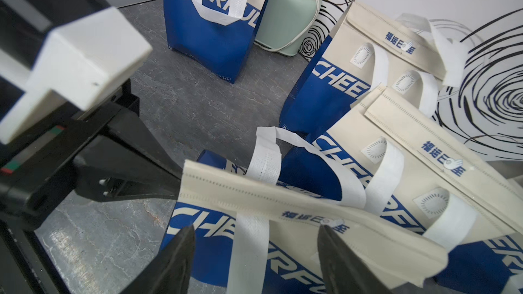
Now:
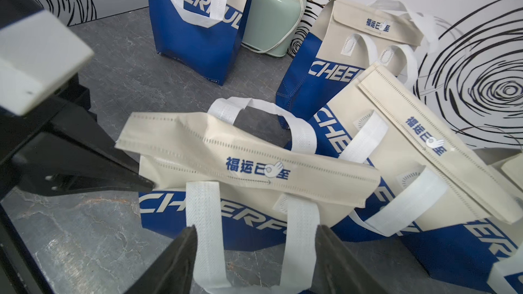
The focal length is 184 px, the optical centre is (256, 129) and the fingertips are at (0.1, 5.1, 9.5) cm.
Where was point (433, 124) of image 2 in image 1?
[451, 146]
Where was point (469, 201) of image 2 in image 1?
[496, 219]
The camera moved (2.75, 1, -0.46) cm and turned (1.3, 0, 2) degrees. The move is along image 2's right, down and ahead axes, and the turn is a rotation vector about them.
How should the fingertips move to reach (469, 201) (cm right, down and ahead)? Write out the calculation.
In image 1: (496, 219)
Lens distortion: small
Corrected for the turn = (496, 219) rotated by (-1.3, 0, -2) degrees = (502, 216)
Shift in x = 502 − 469 = 33 px
Pixels from centre = 502 − 256 = 246 px
Depth = (focal length × move right − pixels from centre × move ahead) / shift = (184 × 2.75 − 246 × (-0.46)) / 33 = (506 − (-113.16)) / 33 = 619.16 / 33 = 18.8 cm
Right of the camera ≈ 21.9 cm
Down from the camera ≈ 6.8 cm
Offset = (right, down, depth) − fingertips = (21.9, 6.8, 18.8) − (0.1, 5.1, 9.5) = (21.8, 1.7, 9.3) cm
Would closing now pinch that exact spot? no
